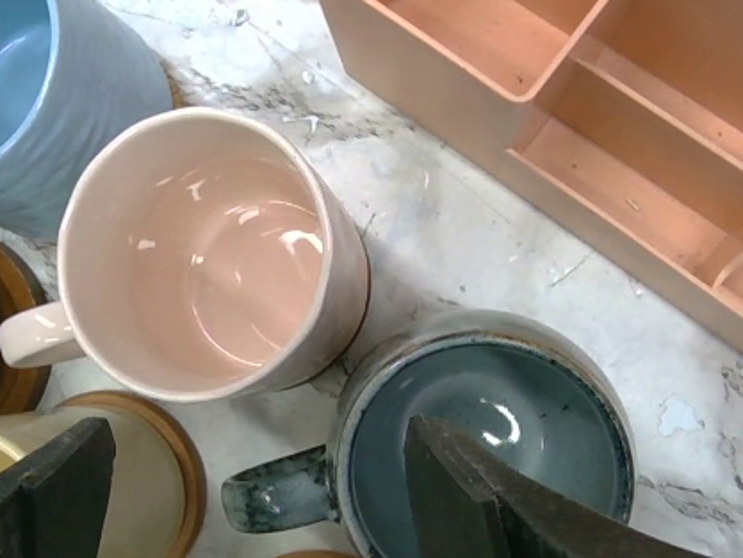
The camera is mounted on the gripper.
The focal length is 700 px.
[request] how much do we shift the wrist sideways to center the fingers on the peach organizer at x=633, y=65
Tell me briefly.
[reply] Maybe 0.137m right.
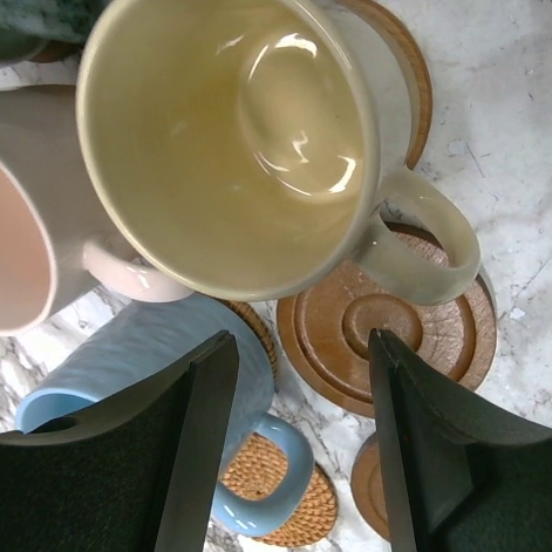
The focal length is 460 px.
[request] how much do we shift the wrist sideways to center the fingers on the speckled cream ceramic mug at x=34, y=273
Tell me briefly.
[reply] Maybe 0.125m left.
